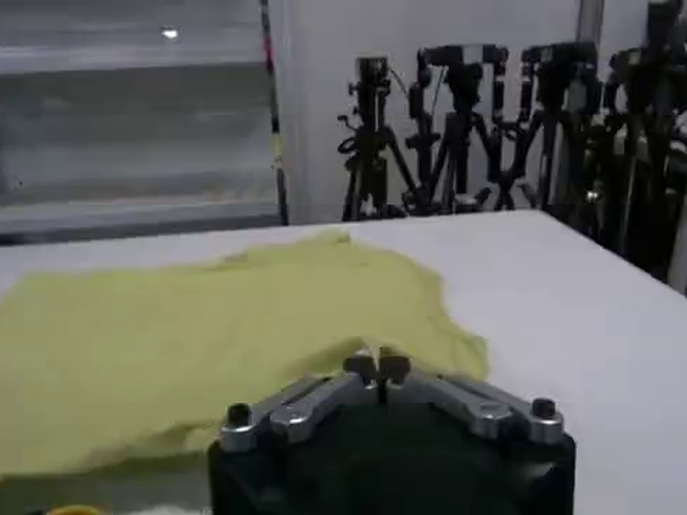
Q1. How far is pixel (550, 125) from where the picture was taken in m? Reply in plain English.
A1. Close to 1.31 m.

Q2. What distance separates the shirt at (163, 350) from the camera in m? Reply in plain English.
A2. The depth is 0.44 m.

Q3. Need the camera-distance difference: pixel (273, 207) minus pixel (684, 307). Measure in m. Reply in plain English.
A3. 0.71 m farther.

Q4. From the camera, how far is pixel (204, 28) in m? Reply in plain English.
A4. It's roughly 1.43 m from the lens.

